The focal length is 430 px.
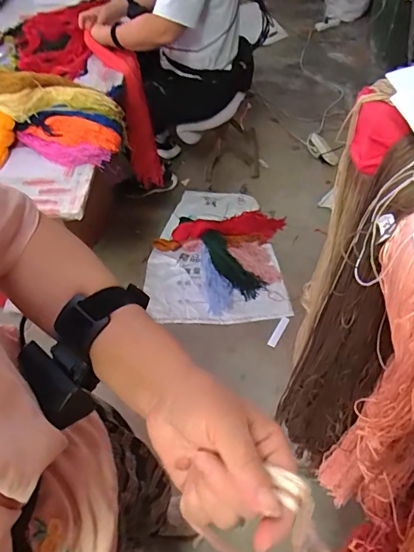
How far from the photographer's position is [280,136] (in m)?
2.129

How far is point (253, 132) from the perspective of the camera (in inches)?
83.01

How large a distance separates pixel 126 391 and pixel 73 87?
1080 mm

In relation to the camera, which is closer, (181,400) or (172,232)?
(181,400)

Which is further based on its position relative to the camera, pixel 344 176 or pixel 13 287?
pixel 344 176

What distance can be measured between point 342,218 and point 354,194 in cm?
3.6

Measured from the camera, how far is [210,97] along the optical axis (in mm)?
1512

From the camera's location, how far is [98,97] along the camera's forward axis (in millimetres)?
1159

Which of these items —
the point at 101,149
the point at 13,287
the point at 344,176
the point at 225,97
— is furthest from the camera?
the point at 225,97

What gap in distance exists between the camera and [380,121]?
0.355 metres

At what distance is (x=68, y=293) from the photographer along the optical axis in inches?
12.48

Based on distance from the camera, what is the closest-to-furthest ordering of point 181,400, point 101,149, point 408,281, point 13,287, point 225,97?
point 181,400 → point 408,281 → point 13,287 → point 101,149 → point 225,97

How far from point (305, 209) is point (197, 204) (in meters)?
0.452

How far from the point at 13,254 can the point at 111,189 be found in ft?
5.147

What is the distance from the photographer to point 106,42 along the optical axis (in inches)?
52.04

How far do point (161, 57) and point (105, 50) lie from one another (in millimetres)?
224

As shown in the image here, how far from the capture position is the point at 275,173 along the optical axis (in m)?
2.010

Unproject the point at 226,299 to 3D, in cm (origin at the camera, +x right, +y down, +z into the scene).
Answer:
(7.0, 8.3, 154.1)

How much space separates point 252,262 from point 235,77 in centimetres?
65.9

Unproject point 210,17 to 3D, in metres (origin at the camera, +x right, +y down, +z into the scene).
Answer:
(0.012, -0.786, 1.312)

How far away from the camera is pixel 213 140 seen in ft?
6.222

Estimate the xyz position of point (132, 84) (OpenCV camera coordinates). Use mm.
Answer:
(-243, -623, 1404)

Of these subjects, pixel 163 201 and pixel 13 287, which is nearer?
pixel 13 287
